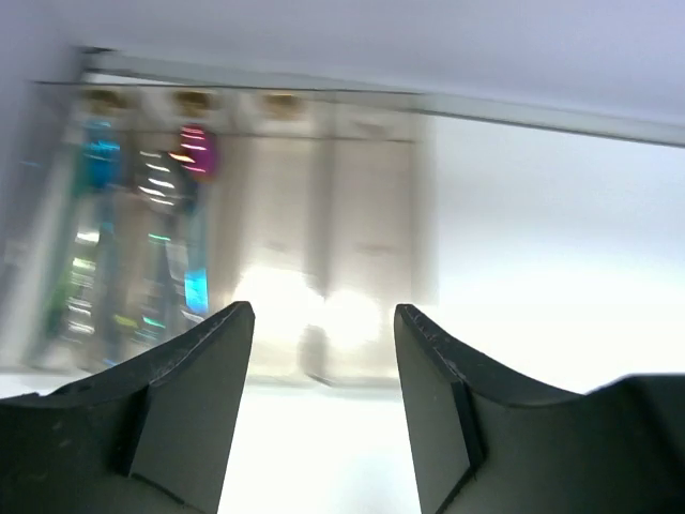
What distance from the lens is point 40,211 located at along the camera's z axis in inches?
14.65

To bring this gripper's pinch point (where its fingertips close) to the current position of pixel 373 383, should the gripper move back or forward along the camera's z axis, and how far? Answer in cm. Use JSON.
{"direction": "forward", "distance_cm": 18.2}

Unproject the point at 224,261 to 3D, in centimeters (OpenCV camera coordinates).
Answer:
(-9.8, -0.2, 35.9)

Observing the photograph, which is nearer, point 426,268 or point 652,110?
point 426,268

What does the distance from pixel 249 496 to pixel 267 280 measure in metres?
0.166

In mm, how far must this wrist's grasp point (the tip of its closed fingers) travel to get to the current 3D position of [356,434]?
208

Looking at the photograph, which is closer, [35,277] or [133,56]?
[35,277]

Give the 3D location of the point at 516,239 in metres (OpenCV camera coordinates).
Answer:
(0.156, -0.021, 0.364)

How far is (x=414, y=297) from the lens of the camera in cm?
35.0

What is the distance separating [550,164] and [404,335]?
33.3 cm

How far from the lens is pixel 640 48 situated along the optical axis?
0.331 meters

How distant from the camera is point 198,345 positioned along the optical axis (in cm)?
10.0

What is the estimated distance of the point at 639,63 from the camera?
345mm

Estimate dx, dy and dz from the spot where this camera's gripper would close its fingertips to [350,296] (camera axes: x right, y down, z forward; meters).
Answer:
(0.016, 0.010, 0.201)

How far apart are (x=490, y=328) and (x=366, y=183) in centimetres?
16.4

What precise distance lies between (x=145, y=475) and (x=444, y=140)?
38.0 cm

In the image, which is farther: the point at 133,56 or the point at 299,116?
the point at 133,56

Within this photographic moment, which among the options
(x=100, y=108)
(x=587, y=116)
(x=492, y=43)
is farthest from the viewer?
(x=587, y=116)

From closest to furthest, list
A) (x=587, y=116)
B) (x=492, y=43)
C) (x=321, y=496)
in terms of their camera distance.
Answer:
(x=321, y=496), (x=492, y=43), (x=587, y=116)

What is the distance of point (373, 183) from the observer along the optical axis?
378 mm

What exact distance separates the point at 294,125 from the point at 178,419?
0.335 metres

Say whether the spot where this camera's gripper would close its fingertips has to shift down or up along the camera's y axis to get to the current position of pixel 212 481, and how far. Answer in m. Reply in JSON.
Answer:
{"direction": "down", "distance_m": 0.039}

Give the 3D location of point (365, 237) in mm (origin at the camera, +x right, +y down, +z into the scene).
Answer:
(24, -23, 364)

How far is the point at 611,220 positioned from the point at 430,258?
0.168 m

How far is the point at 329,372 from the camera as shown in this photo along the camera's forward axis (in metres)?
0.334

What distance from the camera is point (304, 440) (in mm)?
321

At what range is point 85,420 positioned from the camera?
5.3cm
